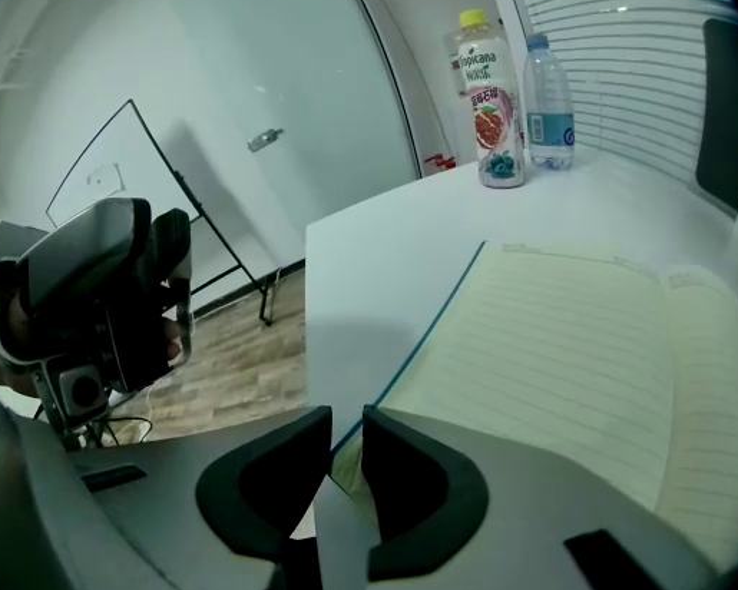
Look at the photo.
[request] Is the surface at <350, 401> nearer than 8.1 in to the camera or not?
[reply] yes
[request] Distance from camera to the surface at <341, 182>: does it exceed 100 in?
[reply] no
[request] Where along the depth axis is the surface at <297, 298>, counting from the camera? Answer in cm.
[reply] It's roughly 153.8 cm from the lens.
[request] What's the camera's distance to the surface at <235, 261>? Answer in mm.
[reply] About 1428 mm.
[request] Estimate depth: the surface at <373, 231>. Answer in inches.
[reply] Estimated at 10.4 in.
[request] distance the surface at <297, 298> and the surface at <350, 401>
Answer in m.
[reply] Close to 1.510 m.
